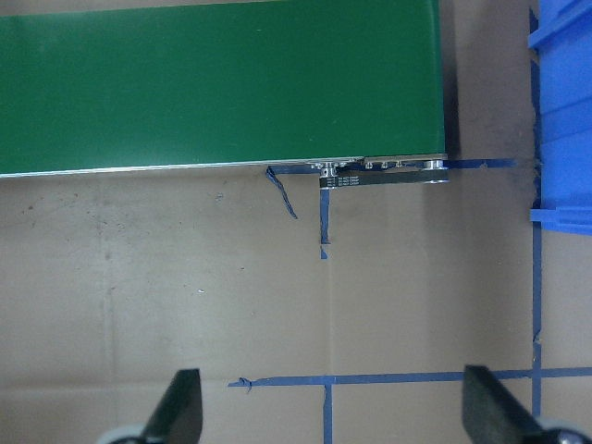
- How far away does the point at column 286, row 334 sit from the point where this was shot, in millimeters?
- The depth is 488 millimetres.
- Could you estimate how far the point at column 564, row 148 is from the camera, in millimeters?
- About 433 millimetres.
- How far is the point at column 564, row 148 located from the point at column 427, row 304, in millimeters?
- That's roughly 215 millimetres.
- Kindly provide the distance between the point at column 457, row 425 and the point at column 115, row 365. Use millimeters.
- It's about 397 millimetres.
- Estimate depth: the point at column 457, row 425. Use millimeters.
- Looks like 492 millimetres.
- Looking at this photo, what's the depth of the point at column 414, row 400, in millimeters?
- Its depth is about 491 millimetres.
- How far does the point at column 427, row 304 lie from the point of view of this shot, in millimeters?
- The point at column 427, row 304 sits about 487 millimetres away.
